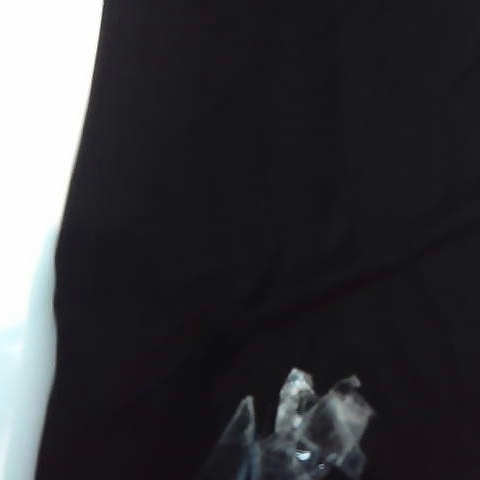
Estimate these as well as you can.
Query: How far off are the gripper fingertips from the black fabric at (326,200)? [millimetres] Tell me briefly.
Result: 140 millimetres from the fingertips.
